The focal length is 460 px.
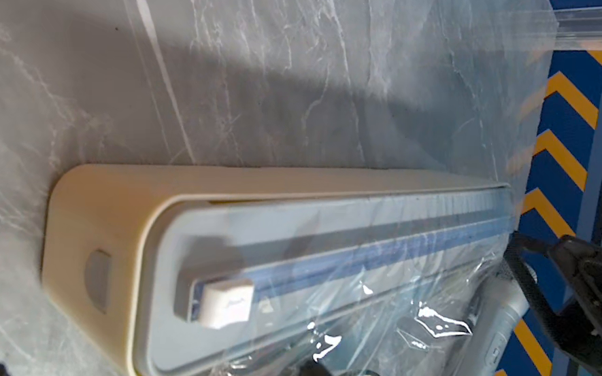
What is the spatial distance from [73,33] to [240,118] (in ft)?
0.327

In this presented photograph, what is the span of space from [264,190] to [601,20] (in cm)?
76.2

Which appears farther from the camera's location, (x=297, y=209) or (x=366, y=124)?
(x=366, y=124)

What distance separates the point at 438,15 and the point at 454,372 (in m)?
0.340

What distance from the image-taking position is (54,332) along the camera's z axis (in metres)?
0.161

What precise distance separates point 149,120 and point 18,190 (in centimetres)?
6.1

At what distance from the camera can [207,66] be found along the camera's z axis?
20.3cm

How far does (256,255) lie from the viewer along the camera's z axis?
0.499ft

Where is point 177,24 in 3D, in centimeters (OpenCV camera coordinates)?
(-5.1, -6.5, 18.3)

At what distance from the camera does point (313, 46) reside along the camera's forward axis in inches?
10.68

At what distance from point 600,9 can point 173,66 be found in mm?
756

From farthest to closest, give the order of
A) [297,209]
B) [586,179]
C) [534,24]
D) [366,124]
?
[586,179] → [534,24] → [366,124] → [297,209]

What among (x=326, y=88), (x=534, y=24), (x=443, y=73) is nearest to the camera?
(x=326, y=88)

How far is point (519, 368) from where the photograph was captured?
0.785m

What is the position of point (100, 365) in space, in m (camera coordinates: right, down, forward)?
(-0.083, 0.070, 0.183)

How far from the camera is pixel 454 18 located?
17.20 inches

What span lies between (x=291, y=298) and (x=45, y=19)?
4.85 inches

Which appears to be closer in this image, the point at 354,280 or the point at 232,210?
the point at 232,210

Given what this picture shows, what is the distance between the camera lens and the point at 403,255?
0.245 m

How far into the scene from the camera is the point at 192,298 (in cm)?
12.7

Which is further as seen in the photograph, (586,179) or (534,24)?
(586,179)

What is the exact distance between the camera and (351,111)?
31.9 centimetres

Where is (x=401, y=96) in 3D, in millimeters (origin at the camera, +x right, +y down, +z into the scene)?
(70, -66, 377)
